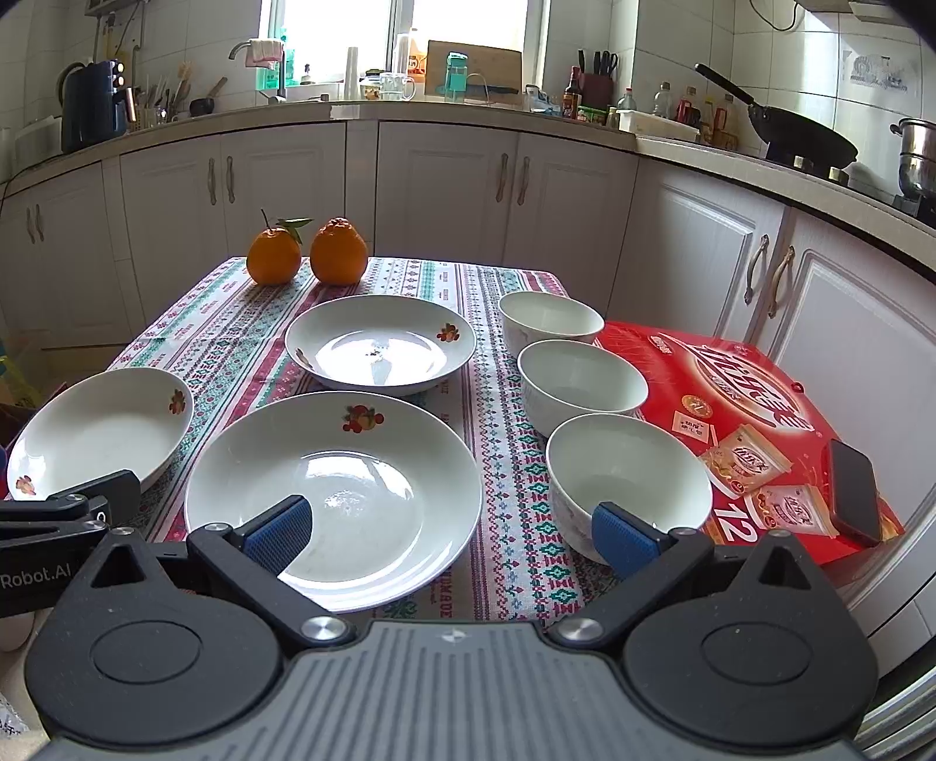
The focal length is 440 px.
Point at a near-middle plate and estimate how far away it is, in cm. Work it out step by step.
Position in the image: (381, 345)
Opposite edges: (286, 333), (472, 354)
Apparent size = √((472 − 286)² + (354 − 333)²) = 187 px
True size ≈ 17.9 cm
Distance from the camera = focal length × true size ÷ apparent size = 440 × 17.9 ÷ 187 = 42.1 cm
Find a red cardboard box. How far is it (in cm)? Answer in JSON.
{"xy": [749, 421], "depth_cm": 41.9}
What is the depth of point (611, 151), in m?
1.047
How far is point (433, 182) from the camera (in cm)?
109.2
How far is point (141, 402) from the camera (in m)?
0.315
